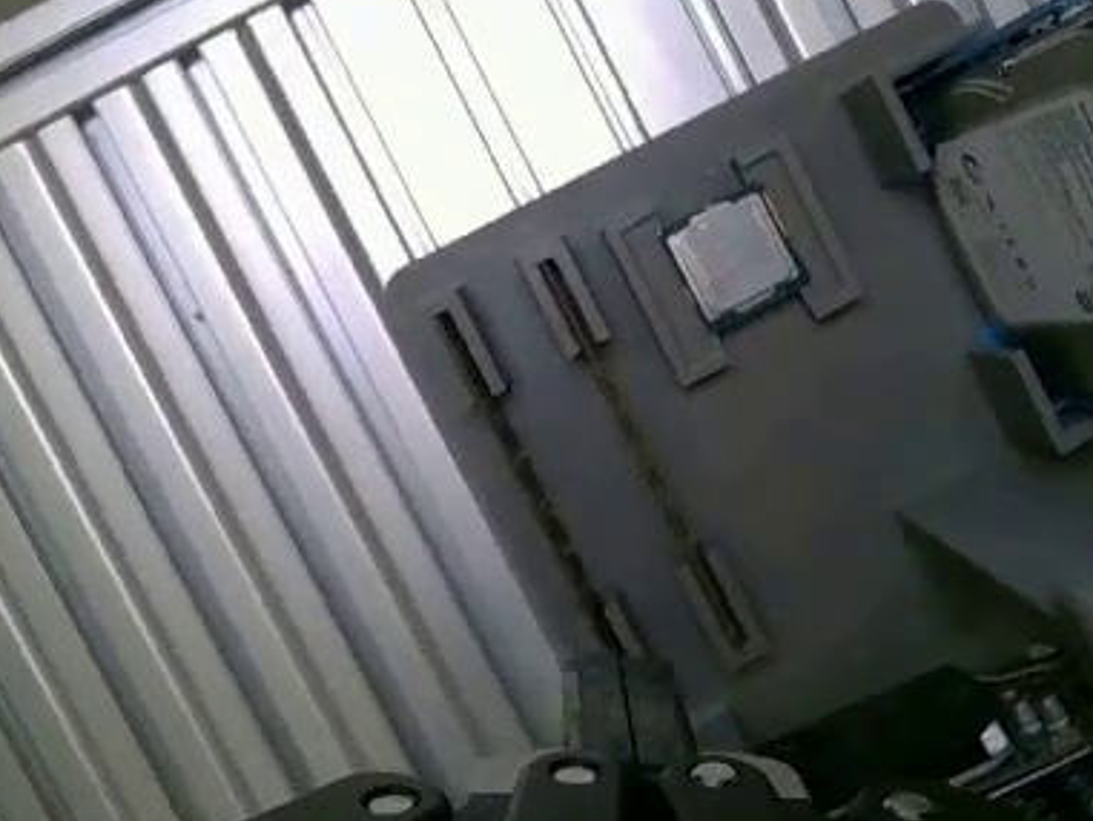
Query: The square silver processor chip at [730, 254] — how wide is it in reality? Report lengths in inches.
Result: around 1.3in
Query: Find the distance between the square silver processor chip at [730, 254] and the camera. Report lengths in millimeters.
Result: around 354mm
